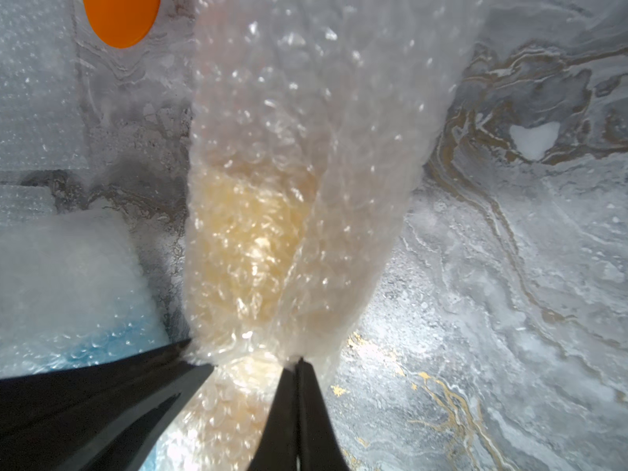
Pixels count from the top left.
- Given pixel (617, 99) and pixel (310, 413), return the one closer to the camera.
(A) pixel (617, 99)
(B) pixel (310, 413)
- (B)
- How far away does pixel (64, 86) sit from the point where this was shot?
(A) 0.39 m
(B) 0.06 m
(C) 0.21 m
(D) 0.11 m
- (C)
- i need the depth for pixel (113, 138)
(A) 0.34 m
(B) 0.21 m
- (B)
